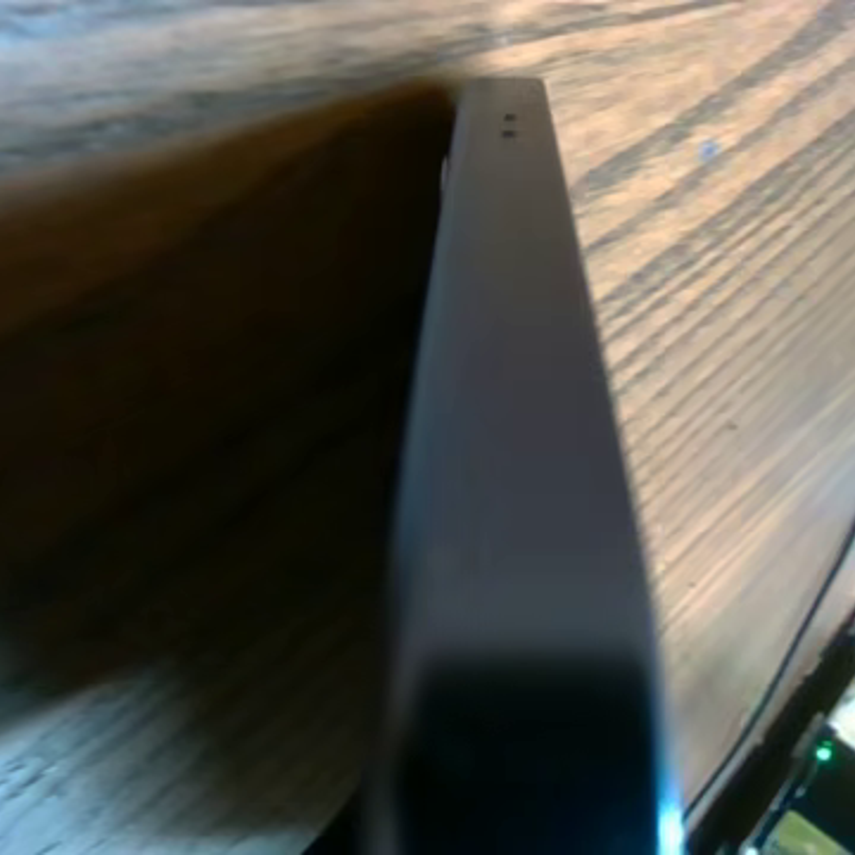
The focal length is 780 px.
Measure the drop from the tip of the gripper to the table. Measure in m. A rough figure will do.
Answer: 0.02 meters
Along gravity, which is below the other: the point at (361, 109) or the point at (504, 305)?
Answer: The point at (361, 109)
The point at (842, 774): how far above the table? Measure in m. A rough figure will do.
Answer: 0.05 meters
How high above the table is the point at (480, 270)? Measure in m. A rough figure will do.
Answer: 0.02 meters
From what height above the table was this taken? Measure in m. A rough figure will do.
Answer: 0.06 meters
